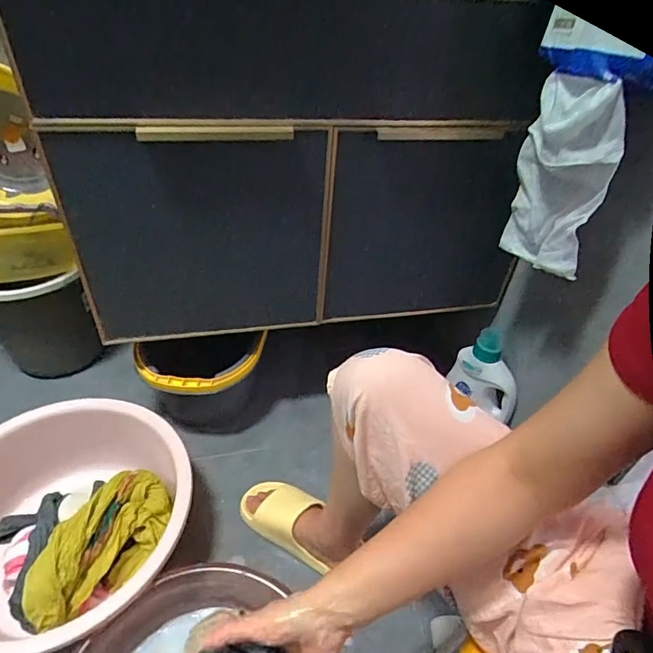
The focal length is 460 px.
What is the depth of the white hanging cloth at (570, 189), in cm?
62.7
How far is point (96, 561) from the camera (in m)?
0.691
